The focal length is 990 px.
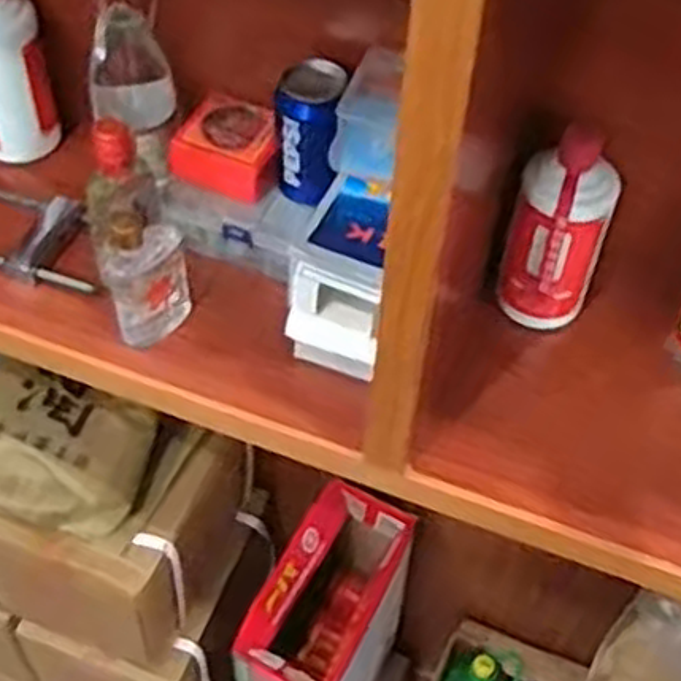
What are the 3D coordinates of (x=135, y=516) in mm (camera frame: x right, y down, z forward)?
(-227, 195, 1102)

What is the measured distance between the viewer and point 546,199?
0.762m

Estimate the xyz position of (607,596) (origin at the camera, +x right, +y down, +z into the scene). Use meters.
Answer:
(0.369, 0.353, 1.362)

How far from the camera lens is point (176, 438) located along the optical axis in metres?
1.139

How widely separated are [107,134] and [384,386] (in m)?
0.291

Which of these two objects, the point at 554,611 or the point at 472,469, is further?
the point at 554,611

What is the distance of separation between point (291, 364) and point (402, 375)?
0.205 meters

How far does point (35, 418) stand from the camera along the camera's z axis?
3.503 ft

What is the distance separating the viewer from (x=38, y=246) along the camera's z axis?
90.4 centimetres

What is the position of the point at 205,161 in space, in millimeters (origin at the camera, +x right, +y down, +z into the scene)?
(-120, -160, 891)

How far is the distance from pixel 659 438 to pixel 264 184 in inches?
15.69

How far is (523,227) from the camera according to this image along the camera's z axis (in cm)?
78.3

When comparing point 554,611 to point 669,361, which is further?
point 554,611

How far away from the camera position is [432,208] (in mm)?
553

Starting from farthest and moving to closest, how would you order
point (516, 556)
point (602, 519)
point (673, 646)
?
point (516, 556) → point (673, 646) → point (602, 519)

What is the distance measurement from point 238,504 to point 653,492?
26.05 inches

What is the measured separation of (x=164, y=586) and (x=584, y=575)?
1.926ft

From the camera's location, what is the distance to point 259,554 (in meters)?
1.412

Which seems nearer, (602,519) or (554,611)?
(602,519)

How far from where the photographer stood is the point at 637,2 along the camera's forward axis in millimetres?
691

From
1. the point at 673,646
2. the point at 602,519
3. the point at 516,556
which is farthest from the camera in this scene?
the point at 516,556

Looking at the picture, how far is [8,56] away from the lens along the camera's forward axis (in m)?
0.894
